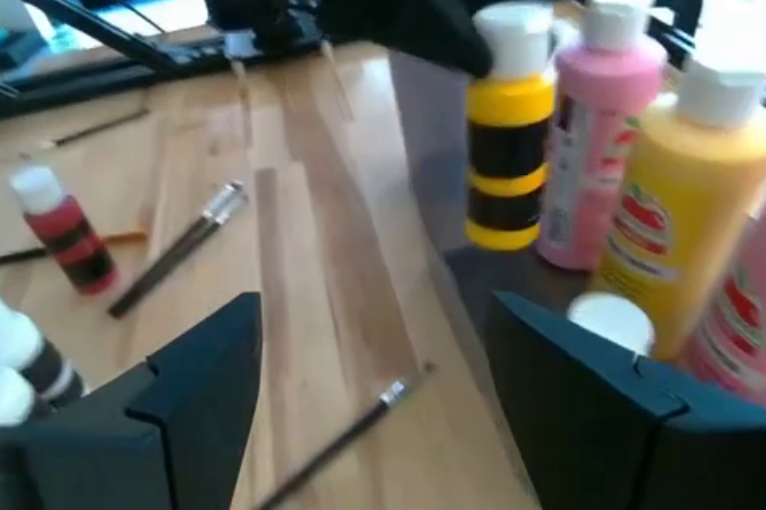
<question>How much jaw opening does the white cap at (512, 24) require?</question>
<answer>2.3 cm</answer>
<question>How much jaw opening does the red bottle at (55, 217) require?
(A) 5.1 cm
(B) 3.1 cm
(C) 14.0 cm
(D) 8.5 cm</question>
<answer>(B) 3.1 cm</answer>
<question>How much jaw opening does the yellow-labelled bottle at (509, 100) require?
(A) 5.6 cm
(B) 2.9 cm</question>
<answer>(B) 2.9 cm</answer>
<question>Report the depth value at the red bottle at (55, 217).
(A) 33.5 cm
(B) 18.2 cm
(C) 113.0 cm
(D) 61.5 cm</question>
<answer>(A) 33.5 cm</answer>
<question>Calculate the distance from the white cap at (512, 24) to the red bottle at (55, 217).
(A) 29.5 cm
(B) 15.3 cm</question>
<answer>(A) 29.5 cm</answer>
